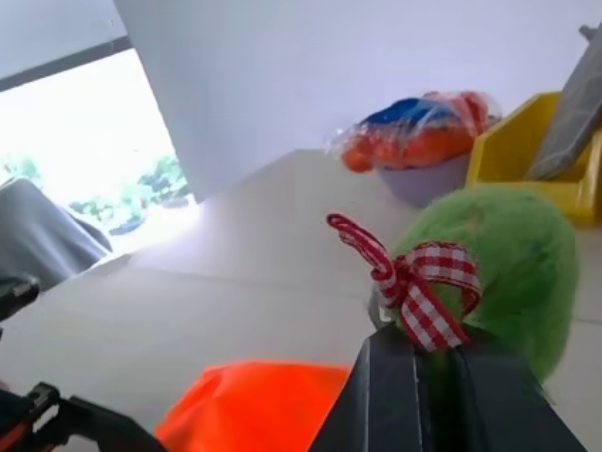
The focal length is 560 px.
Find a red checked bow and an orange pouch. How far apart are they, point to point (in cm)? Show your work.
Red checked bow: at (402, 278), depth ≈ 8.9 cm
Orange pouch: at (241, 430), depth ≈ 29.9 cm
Gap across the image ≈ 10.8 cm
Depth gap = 29.9 - 8.9 = 21.0 cm
Total distance = √(gap across the image² + depth gap²) = √(10.8² + 21.0²) = 23.6 cm
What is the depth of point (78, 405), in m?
0.286
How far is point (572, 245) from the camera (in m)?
0.106
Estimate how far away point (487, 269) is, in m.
0.099
